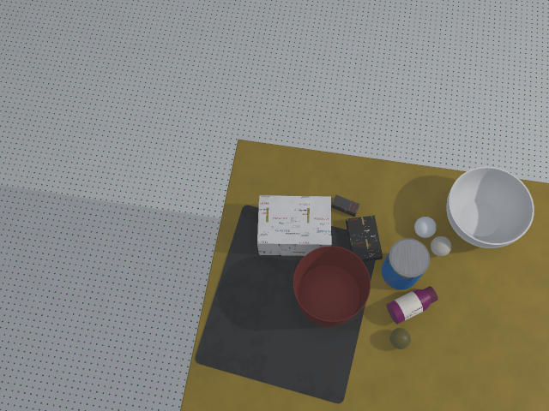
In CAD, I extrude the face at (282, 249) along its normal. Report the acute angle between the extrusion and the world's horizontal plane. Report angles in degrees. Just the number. 0
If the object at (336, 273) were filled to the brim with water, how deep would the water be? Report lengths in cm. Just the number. 10.0
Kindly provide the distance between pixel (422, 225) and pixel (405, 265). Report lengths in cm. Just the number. 13.4
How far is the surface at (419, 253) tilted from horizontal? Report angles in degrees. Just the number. 0
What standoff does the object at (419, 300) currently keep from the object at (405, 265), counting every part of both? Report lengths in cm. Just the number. 1.0
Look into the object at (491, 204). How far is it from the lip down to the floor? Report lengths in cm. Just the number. 7.7
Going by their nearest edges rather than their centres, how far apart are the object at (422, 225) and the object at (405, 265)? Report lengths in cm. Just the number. 4.4
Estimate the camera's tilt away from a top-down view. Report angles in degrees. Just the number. 21
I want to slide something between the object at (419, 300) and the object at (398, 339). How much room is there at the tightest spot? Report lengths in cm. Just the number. 0.7
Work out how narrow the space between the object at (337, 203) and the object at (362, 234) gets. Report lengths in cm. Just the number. 0.9
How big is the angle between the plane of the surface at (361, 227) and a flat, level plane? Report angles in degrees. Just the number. 0
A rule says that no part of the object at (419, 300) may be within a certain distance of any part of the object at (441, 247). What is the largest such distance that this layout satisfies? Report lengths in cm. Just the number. 6.7
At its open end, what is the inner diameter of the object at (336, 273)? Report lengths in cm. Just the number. 13.7
